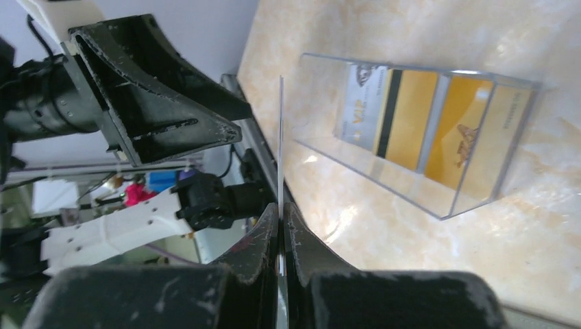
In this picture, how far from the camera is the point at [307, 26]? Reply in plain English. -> That's 40 centimetres.
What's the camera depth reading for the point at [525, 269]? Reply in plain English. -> Looks like 21 centimetres.
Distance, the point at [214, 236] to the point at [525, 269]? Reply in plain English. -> 73 centimetres or so.
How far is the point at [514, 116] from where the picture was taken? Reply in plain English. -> The point at [514, 116] sits about 21 centimetres away.
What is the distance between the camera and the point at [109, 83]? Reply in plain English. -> The depth is 20 centimetres.
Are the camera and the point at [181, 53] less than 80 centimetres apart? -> yes
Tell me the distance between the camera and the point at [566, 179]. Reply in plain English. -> Approximately 19 centimetres.
